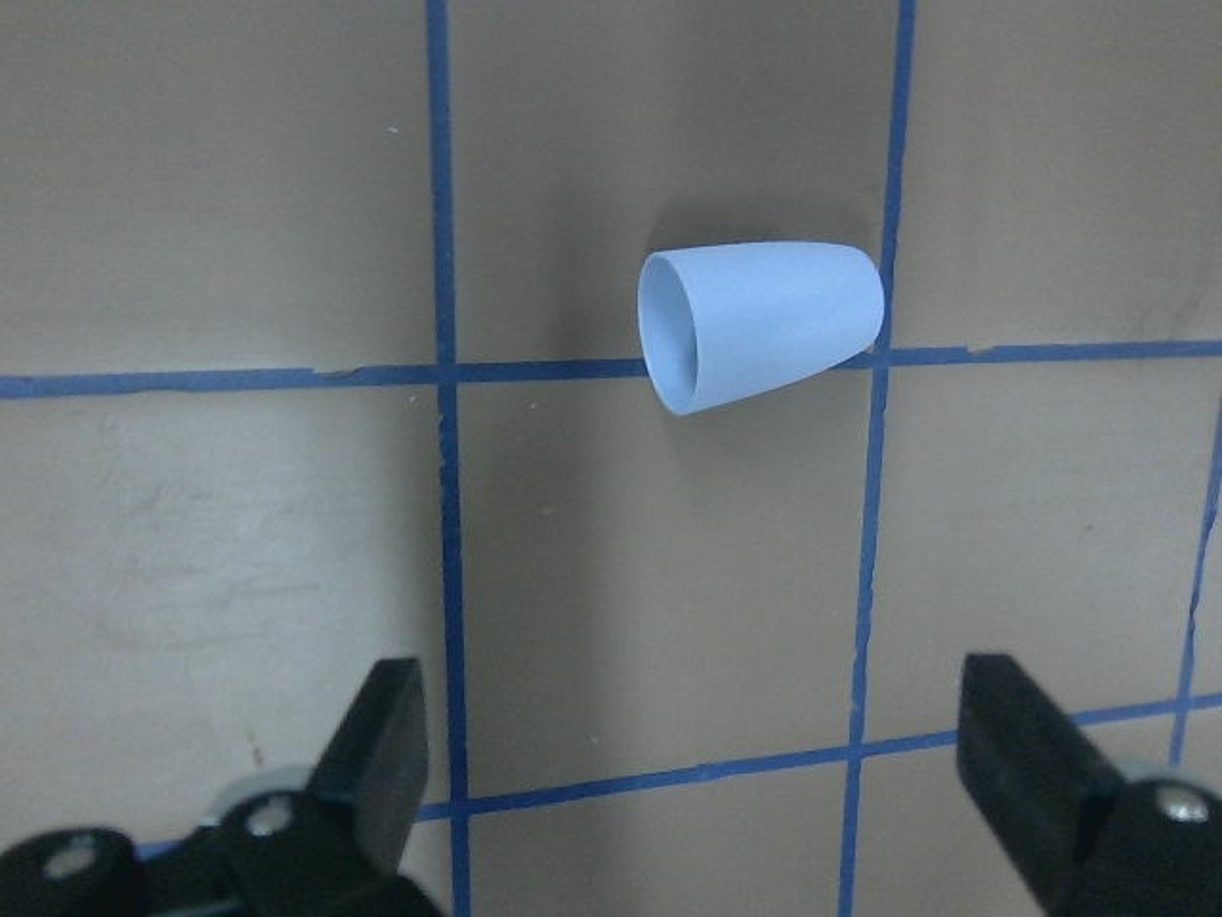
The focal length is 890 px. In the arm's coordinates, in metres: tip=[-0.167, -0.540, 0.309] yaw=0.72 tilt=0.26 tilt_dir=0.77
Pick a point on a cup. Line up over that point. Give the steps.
Cup: at (739, 319)
Going straight down, the gripper lands at: (506, 420)
Gap right in the picture: about 0.099 m
Gap up in the picture: about 0.050 m
Picture right, in the arm's axes = (cos(yaw), sin(yaw)) = (cos(0.72), sin(0.72)) = (0.752, 0.659)
Picture up, in the arm's axes = (-sin(yaw), cos(yaw)) = (-0.659, 0.752)
Move = gap right * picture right + gap up * picture up = 0.099 * (0.752, 0.659) + 0.050 * (-0.659, 0.752) = (0.041, 0.103) m
Goal = tip + move = (-0.167, -0.540) + (0.041, 0.103) = (-0.126, -0.437) m
Length of the move = sqrt(0.041^2 + 0.103^2) = 0.111 m
Lined up already (within 0.02 m)? 0.111 >= 0.02, so no
